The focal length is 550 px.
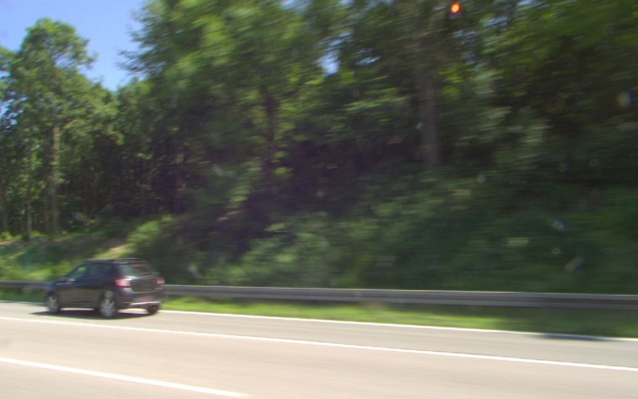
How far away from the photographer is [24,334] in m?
11.5

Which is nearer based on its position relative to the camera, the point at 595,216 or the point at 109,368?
the point at 109,368

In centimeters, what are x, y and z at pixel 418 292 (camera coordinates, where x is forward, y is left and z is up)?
(1664, -300, -273)

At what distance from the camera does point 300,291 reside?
15.3 m

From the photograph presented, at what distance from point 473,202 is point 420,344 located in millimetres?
10194

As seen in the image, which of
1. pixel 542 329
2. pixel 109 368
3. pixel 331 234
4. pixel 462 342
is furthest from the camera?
pixel 331 234

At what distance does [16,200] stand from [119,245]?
1770 inches

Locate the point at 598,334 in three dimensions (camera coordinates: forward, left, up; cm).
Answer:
(1137, -566, -265)

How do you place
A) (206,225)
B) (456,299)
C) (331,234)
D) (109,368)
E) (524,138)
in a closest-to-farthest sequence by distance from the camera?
(109,368), (456,299), (331,234), (524,138), (206,225)

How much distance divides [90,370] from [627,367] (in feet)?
25.7

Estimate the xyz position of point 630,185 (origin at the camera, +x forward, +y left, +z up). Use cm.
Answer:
(1874, -1006, 37)

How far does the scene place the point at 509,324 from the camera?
12.5m

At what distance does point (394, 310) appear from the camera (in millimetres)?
16293

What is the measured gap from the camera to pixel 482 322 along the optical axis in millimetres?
12966

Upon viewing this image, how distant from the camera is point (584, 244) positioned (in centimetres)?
1621

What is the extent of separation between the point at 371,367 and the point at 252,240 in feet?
46.9

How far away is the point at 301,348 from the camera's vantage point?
964 centimetres

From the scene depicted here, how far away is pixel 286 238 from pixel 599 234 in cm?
1076

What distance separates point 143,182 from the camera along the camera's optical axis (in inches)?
2404

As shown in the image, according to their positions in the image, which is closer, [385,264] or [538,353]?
[538,353]

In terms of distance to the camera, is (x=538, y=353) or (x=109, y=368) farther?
(x=538, y=353)

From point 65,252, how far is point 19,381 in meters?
26.2

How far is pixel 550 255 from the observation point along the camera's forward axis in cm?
1636
